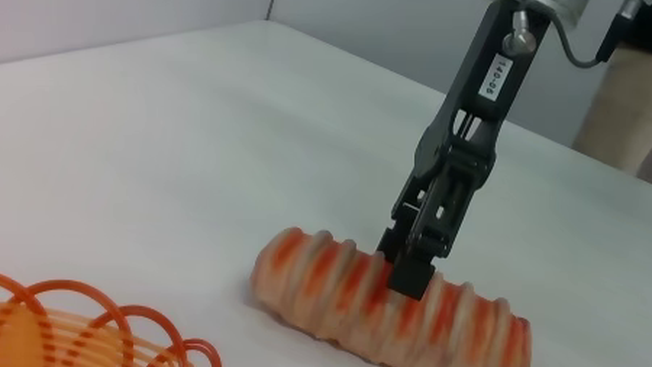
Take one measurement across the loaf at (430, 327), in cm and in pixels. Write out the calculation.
Actual span ≈ 13.8 cm
Endpoints: (255, 264), (530, 364)
Apparent span = √((530 − 255)² + (364 − 264)²) = 293 px
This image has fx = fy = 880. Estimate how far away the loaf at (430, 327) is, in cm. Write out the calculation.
Distance from the camera = focal length × actual span / apparent span = 880 × 13.8 / 293 = 41.4 cm
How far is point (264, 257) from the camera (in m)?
0.421
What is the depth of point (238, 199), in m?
0.525
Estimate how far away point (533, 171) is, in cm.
74.1
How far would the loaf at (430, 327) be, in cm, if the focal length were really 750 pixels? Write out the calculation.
Distance from the camera = focal length × actual span / apparent span = 750 × 13.8 / 293 = 35.3 cm
